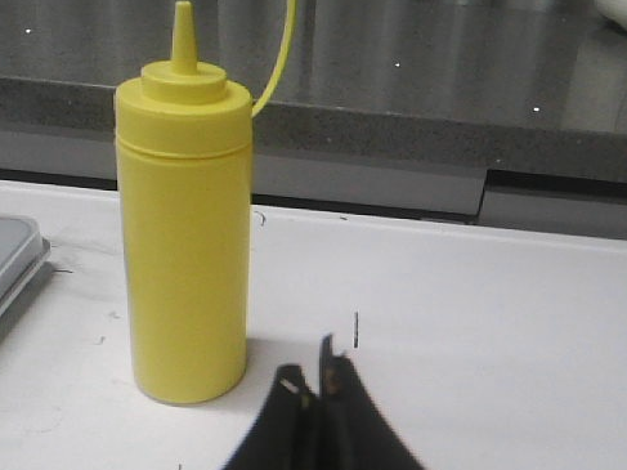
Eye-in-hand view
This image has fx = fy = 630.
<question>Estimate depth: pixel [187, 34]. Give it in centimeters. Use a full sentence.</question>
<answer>Seen from the camera, pixel [187, 34] lies at a depth of 27.2 centimeters.</answer>
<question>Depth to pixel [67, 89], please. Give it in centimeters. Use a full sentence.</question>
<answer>The distance from the camera to pixel [67, 89] is 51.1 centimeters.</answer>
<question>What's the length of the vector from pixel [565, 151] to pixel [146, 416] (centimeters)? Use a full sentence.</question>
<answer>Taking depth into account, pixel [565, 151] and pixel [146, 416] are 37.3 centimeters apart.</answer>
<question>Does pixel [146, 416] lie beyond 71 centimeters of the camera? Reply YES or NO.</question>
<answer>NO</answer>
